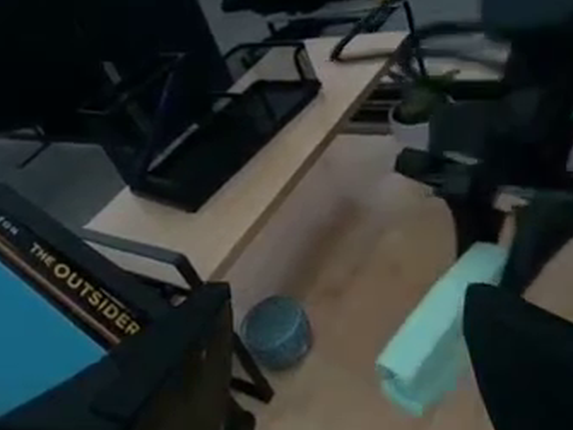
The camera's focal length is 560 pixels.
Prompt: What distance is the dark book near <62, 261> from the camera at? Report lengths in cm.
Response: 37.6 centimetres

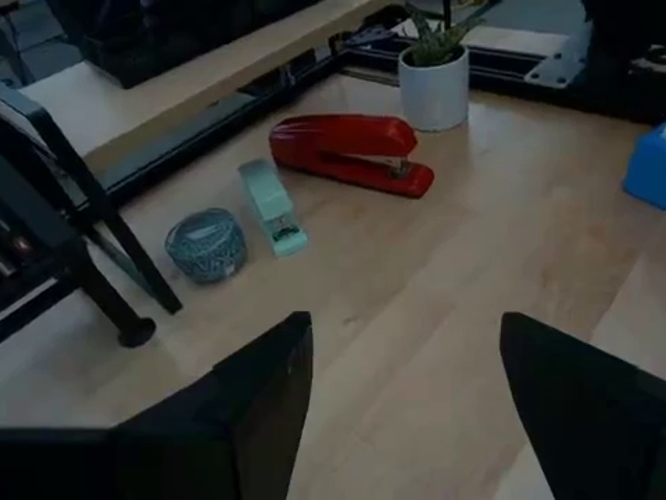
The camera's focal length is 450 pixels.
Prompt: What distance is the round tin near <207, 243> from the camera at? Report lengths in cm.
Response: 37.3 centimetres

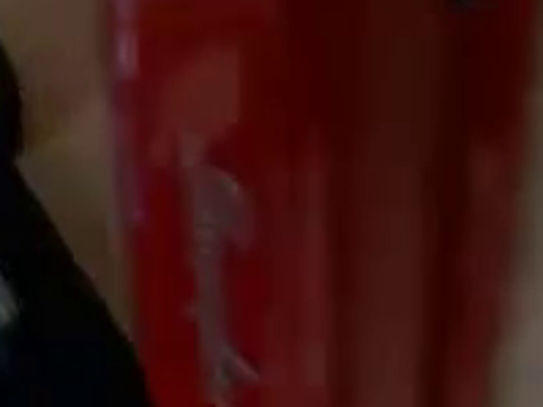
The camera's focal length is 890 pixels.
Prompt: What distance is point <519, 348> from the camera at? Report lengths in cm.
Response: 15.9 centimetres

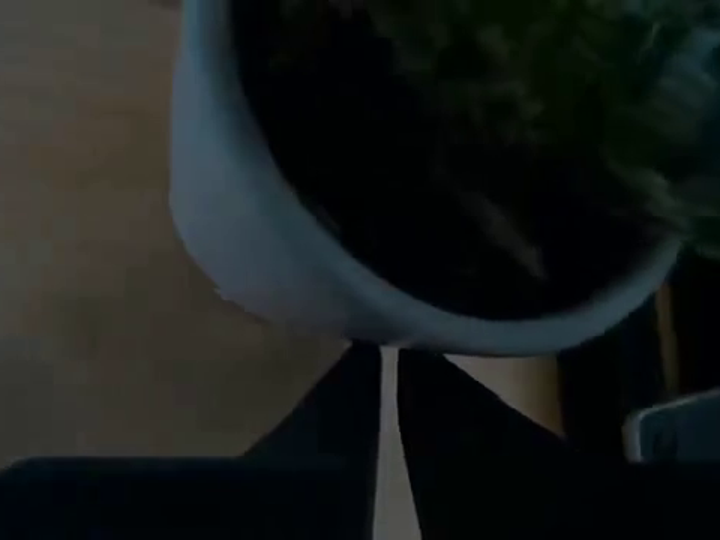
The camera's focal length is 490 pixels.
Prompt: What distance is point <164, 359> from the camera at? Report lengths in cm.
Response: 10.8 centimetres

